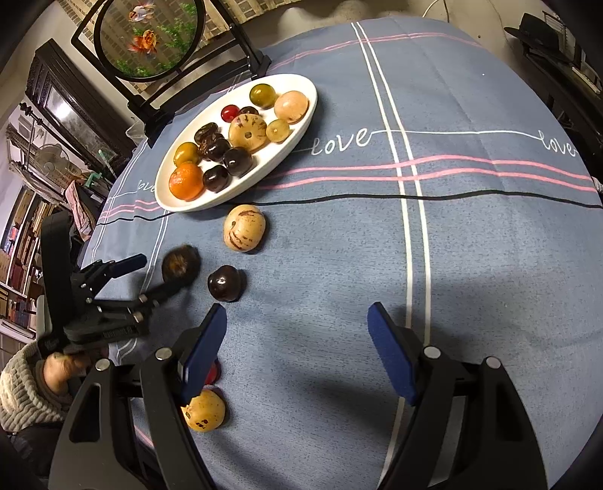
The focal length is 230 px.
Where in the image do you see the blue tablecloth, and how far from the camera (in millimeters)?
(471, 264), 121 millimeters

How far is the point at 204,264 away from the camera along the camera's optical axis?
0.740ft

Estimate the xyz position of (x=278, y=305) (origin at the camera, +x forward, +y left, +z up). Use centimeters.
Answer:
(17.2, 1.5, -4.5)

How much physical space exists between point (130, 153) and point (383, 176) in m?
1.726

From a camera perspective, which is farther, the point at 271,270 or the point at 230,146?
the point at 230,146

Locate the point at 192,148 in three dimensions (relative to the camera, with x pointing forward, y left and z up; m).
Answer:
(0.282, 0.151, 0.138)

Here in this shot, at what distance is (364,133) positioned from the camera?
199 millimetres

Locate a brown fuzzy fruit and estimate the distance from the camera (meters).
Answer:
(180, 263), 0.212 meters

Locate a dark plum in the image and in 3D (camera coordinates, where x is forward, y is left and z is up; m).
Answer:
(226,283), at (0.180, 0.059, -0.030)

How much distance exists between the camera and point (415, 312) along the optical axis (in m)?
0.131

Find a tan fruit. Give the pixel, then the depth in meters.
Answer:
(244,227), 0.184 meters

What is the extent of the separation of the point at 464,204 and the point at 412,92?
6.01 inches

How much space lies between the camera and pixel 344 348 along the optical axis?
13.9cm

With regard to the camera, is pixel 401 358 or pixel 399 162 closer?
pixel 401 358

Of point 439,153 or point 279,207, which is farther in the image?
point 279,207

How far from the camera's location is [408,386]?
0.205 feet

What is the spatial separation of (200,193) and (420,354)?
278 mm

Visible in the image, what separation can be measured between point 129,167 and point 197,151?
1.294 feet

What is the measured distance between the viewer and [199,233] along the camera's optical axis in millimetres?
248

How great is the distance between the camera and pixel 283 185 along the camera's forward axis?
221 mm

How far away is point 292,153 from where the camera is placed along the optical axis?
234mm
